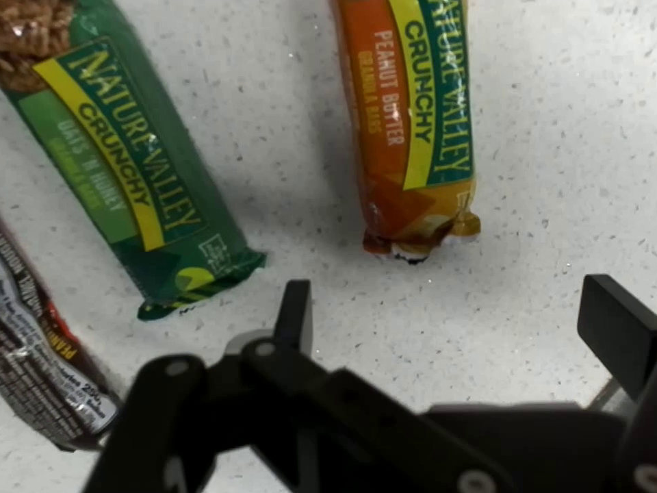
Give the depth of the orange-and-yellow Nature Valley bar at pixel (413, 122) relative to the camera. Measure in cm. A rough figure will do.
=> 16cm.
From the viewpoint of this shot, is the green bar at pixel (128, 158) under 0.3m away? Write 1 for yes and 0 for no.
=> 1
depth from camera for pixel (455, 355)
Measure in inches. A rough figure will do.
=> 9in.
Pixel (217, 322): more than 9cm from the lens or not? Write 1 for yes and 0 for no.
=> 1
